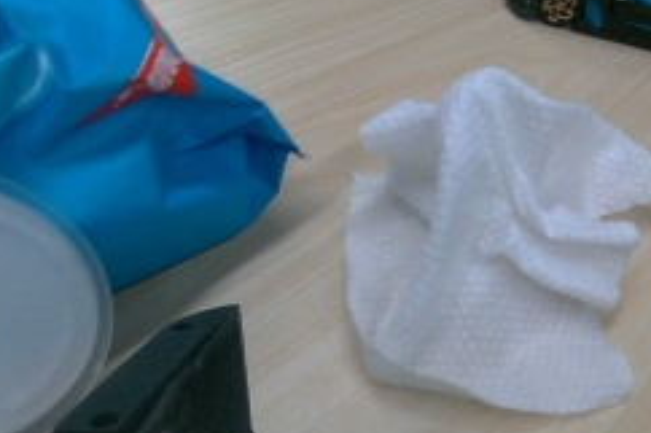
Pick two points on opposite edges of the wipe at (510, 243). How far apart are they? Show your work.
Real size ≈ 9.9 cm
Endpoints: (351, 199), (623, 274)
Apparent size = √((623 − 351)² + (274 − 199)²) = 282 px
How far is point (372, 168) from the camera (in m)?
0.228
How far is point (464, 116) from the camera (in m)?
0.166
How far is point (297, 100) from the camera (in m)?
0.242
